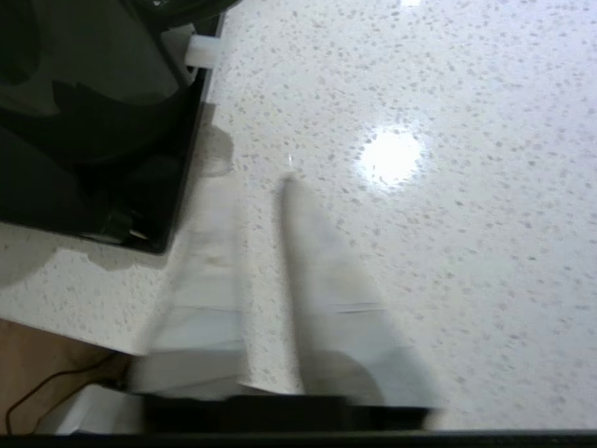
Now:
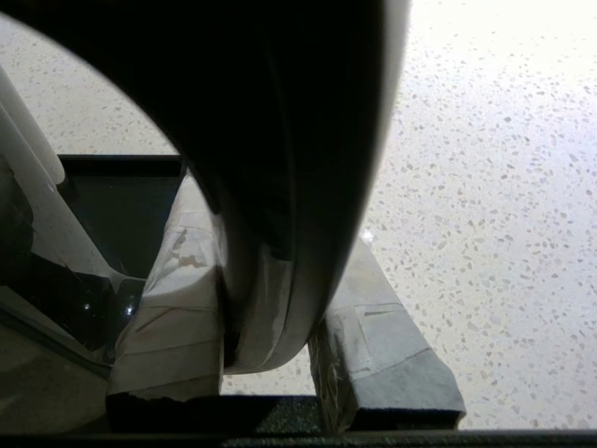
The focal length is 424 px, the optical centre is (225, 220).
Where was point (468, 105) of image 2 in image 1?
out of view
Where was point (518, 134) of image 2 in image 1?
out of view
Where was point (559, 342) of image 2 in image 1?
[557, 78]
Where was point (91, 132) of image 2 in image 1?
out of view
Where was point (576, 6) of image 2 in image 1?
out of view
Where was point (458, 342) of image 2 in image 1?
[469, 74]
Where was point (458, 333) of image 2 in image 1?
[472, 67]
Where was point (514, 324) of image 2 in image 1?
[523, 63]
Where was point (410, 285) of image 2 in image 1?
[441, 29]
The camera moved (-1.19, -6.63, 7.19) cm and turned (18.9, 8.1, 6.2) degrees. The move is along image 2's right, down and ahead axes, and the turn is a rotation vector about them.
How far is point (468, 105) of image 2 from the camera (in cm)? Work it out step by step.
Same point in image 1: out of view, so can't triangulate
Depth by eye ≈ 25.2 cm
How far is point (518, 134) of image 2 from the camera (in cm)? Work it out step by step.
Same point in image 1: out of view, so can't triangulate
Depth by eye ≈ 23.9 cm
